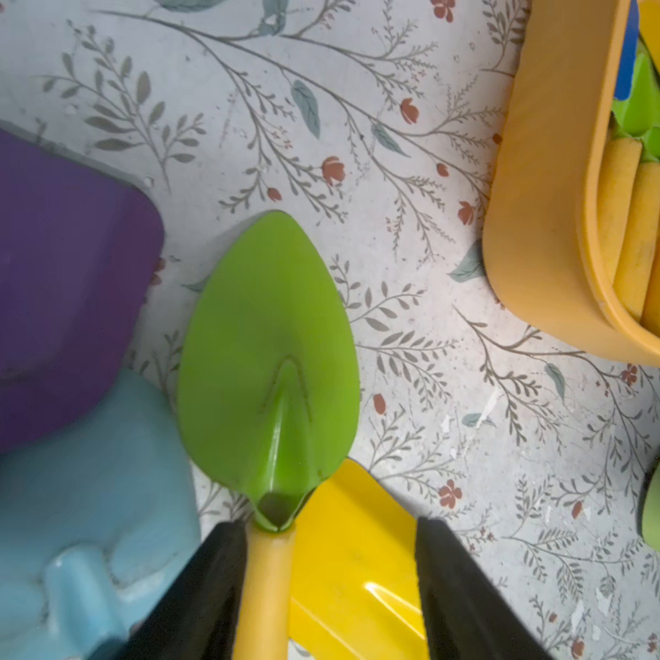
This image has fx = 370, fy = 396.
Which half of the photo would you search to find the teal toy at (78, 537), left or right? left
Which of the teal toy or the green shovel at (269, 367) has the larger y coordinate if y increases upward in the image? the green shovel
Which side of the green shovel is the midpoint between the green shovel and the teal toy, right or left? left
